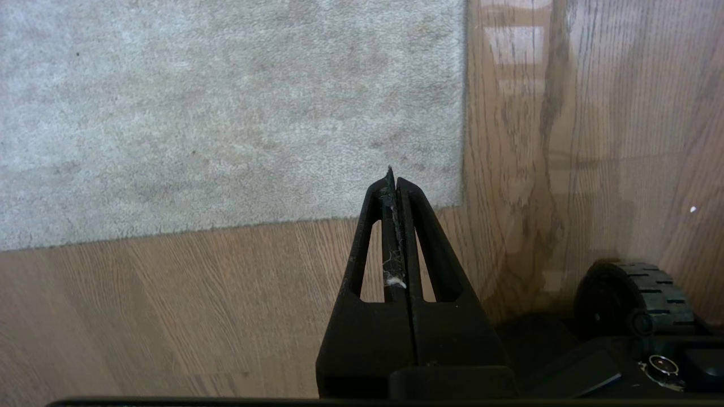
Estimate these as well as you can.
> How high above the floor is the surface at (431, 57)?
About 1.5 cm
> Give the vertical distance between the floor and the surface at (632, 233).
About 0.0 cm
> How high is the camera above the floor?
About 45.8 cm
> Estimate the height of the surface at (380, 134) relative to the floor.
About 2.0 cm
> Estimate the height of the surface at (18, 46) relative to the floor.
About 1.7 cm
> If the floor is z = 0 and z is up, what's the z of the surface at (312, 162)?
About 1.9 cm
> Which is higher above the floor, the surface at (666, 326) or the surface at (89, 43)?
The surface at (666, 326)
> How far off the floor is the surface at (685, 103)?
About 0.0 cm
